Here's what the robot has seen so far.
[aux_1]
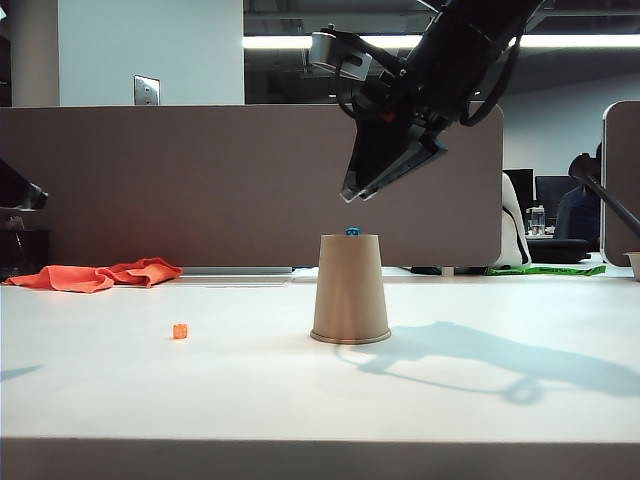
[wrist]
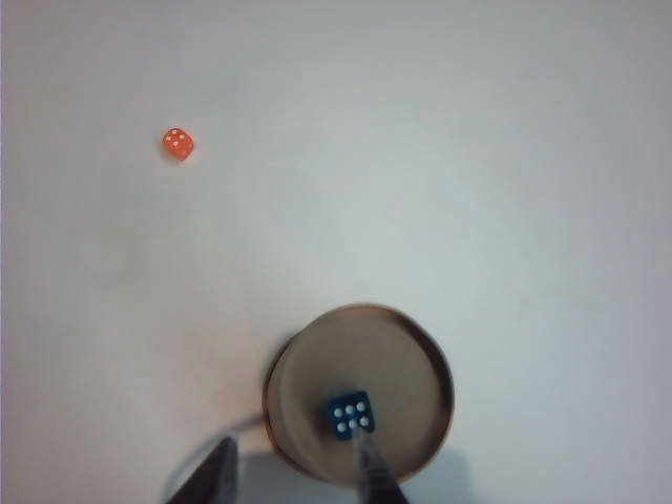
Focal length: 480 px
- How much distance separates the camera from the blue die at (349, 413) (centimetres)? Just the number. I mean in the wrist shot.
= 13.3
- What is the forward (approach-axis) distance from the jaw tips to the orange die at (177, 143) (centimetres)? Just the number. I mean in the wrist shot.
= 17.7
